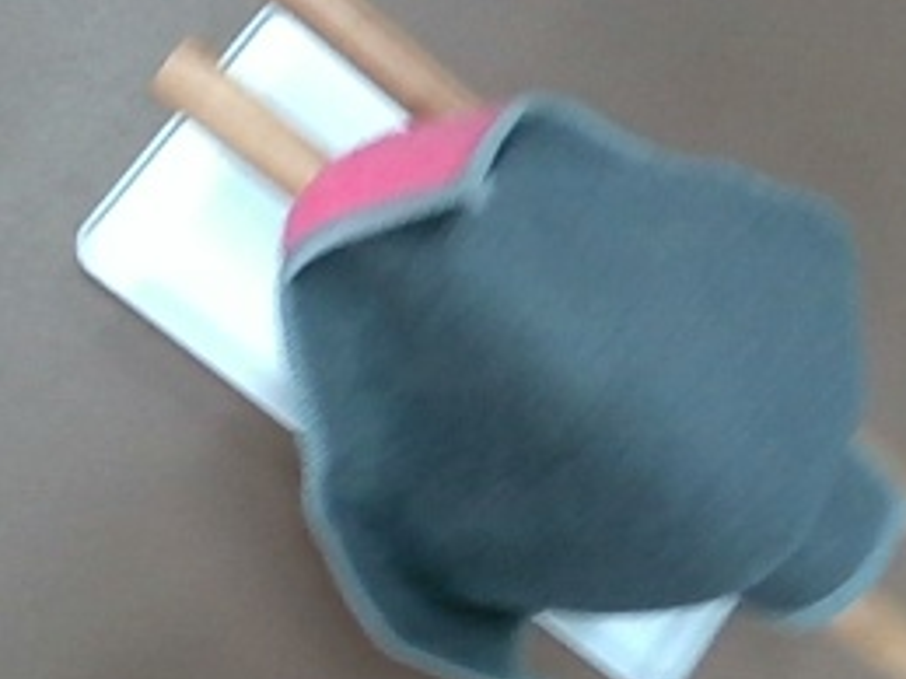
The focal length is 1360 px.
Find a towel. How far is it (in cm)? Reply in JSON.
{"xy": [575, 341], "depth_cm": 28.9}
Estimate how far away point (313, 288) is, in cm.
29.6
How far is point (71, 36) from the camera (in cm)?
40.6
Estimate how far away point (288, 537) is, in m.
0.419
